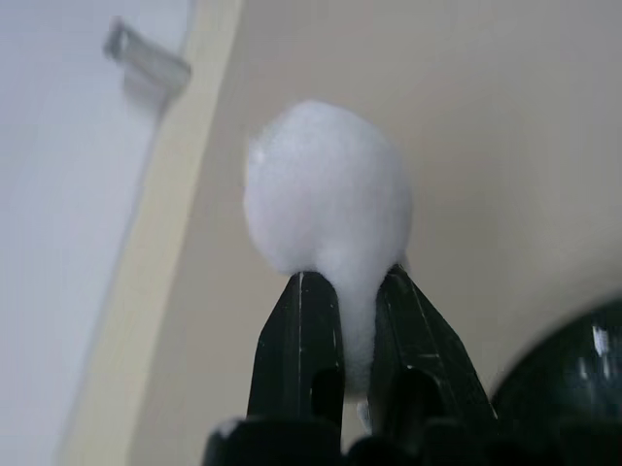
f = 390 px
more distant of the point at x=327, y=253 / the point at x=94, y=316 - the point at x=94, y=316
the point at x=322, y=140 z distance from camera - 0.081m
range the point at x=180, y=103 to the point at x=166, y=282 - 0.298m
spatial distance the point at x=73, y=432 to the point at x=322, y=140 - 0.555m
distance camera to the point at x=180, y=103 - 0.565m
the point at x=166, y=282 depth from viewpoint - 0.401m
